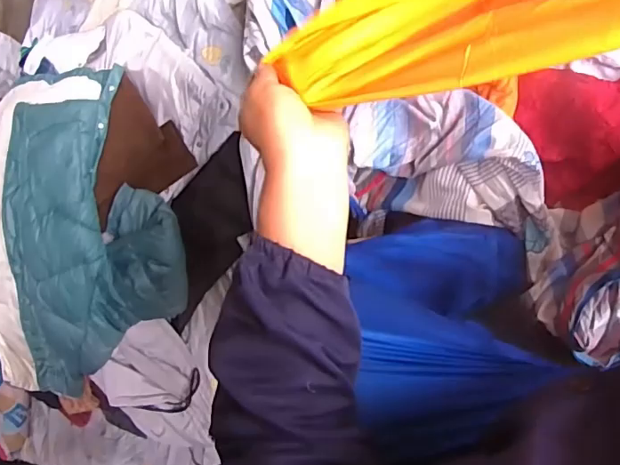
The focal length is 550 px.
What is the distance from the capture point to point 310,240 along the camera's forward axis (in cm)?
41.5

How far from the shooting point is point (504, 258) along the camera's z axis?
77.8cm

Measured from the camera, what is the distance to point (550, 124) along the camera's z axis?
745 millimetres

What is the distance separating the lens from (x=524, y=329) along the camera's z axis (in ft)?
2.60

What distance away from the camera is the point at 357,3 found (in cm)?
42.7

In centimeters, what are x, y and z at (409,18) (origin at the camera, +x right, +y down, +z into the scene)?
(7.3, -16.9, 40.4)

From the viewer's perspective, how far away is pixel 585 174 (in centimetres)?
74.0

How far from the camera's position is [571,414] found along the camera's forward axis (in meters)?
0.33

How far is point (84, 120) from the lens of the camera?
1.06 meters

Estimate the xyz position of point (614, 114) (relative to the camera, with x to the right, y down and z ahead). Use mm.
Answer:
(426, -166, 671)

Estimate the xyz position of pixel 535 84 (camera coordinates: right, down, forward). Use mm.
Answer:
(333, -224, 747)

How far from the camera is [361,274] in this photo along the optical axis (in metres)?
0.61
